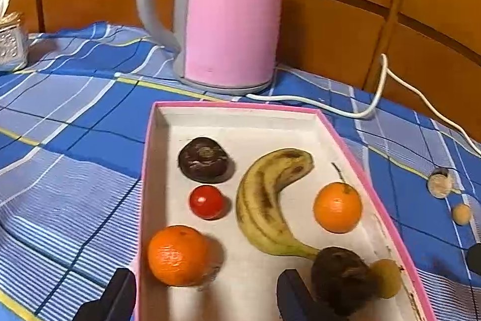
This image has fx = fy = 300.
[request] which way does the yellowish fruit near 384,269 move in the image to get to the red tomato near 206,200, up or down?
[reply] up
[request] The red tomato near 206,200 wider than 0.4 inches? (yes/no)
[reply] yes
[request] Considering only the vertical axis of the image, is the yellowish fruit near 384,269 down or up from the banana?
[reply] down
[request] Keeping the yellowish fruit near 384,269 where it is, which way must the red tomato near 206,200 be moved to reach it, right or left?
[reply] right
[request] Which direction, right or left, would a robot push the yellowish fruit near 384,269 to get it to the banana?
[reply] left
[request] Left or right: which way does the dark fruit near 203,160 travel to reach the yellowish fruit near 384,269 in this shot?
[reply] right
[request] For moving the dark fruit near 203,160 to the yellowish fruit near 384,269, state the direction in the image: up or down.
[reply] down
